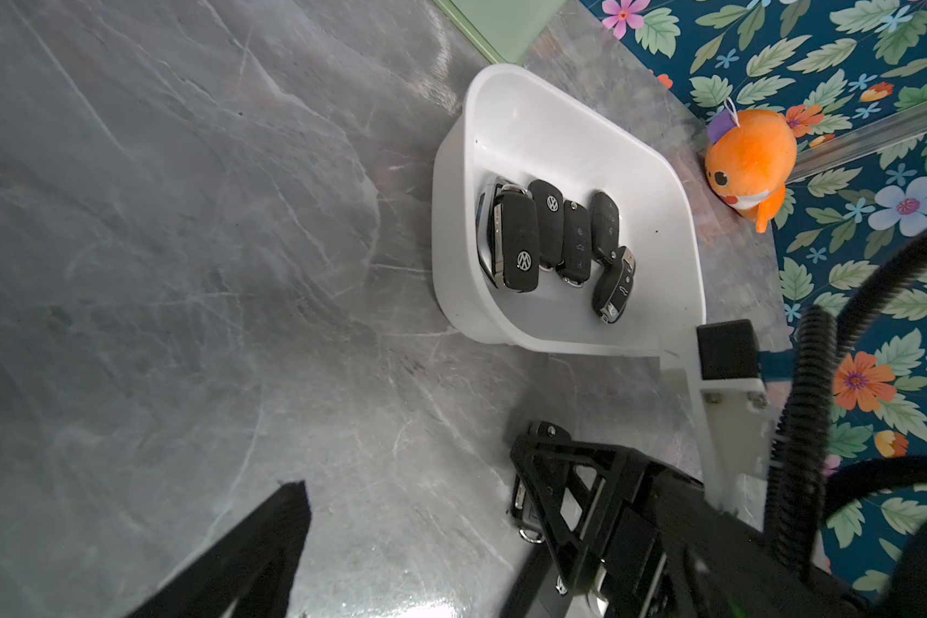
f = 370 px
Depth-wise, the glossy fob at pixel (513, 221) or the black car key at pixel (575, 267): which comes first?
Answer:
The glossy fob.
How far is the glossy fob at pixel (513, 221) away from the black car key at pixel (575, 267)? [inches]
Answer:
3 inches.
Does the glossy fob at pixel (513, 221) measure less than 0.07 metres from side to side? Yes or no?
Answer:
Yes.
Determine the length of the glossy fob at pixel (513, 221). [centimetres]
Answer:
7 centimetres.
